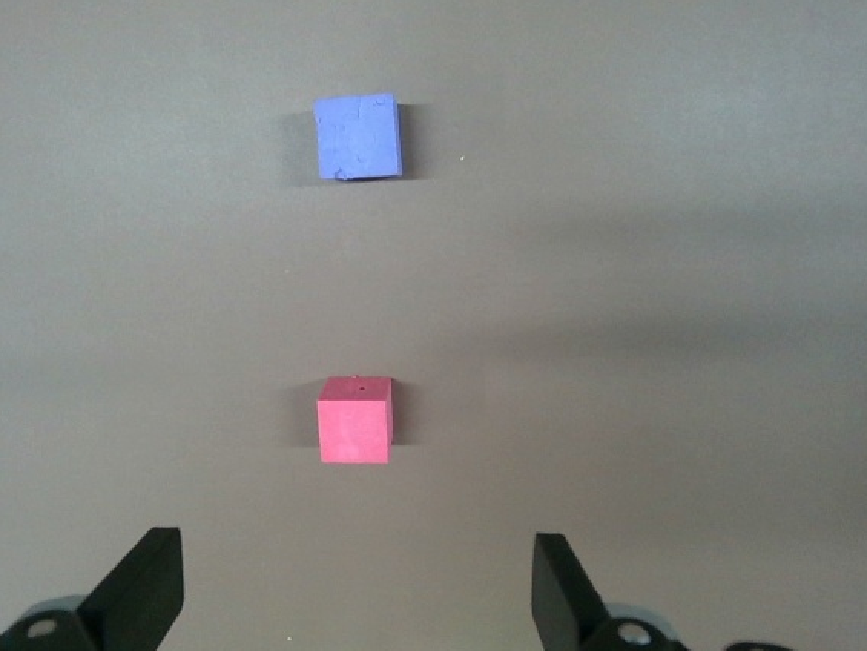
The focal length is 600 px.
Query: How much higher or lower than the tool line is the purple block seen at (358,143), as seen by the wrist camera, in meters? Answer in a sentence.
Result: Seen from the wrist camera, the purple block seen at (358,143) sits off the gripper axis vertically, at 0.186 meters up.
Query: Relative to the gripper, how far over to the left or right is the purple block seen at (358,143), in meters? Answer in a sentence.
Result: The arm's lateral step to align the jaws with the purple block seen at (358,143) is 0.019 meters to the left.
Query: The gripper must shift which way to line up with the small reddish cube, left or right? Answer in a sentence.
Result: Relative to my fingers, the small reddish cube is on my left.
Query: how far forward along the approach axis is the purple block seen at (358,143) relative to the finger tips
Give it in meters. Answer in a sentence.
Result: The forward distance from the fingertips along the gripper's pointing direction to the purple block seen at (358,143) is 0.305 meters.
